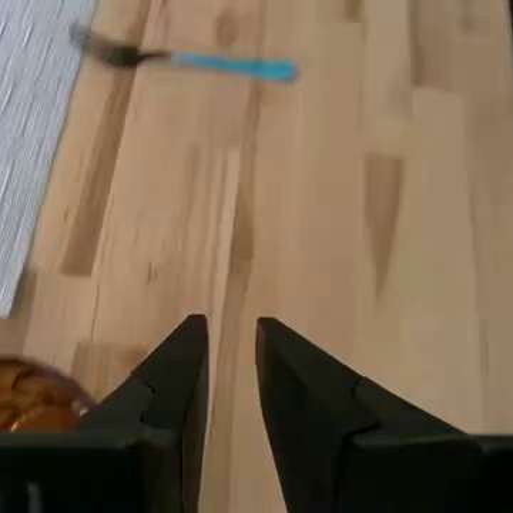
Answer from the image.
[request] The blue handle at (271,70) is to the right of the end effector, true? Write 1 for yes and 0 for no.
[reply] 1
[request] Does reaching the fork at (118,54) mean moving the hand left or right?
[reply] Left
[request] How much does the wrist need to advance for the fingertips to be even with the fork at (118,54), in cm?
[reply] Around 29.3 centimetres
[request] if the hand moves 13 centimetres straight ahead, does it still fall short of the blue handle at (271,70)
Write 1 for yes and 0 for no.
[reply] 1
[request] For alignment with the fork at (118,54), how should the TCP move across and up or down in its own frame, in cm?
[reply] 7.2 centimetres to the left, 8.4 centimetres up
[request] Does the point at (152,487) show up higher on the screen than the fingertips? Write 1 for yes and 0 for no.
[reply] 0
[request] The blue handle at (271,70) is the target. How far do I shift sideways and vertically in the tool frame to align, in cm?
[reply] 4.9 centimetres to the right, 7.3 centimetres up
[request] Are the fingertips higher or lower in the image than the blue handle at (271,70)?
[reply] Lower
